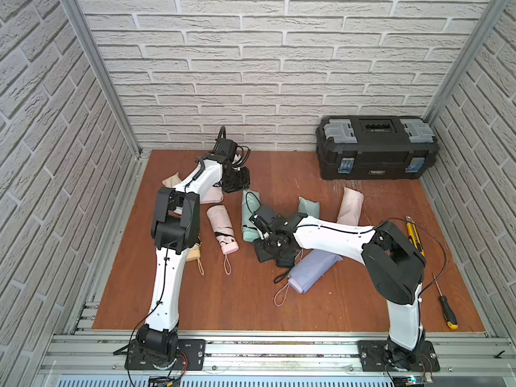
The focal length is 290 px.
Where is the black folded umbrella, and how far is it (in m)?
(279, 279), 0.884 m
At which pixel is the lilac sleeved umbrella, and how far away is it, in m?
(314, 265), 0.889 m
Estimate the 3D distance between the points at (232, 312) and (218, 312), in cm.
4.1
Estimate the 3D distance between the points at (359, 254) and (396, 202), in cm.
64.5
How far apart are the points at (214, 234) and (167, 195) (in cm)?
37.3
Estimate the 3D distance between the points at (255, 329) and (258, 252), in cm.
21.0
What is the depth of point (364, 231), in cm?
54.6
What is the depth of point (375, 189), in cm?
111.3
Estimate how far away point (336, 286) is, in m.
0.878
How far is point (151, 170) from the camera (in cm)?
116.4
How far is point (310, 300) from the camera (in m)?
0.853
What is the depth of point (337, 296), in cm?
86.1
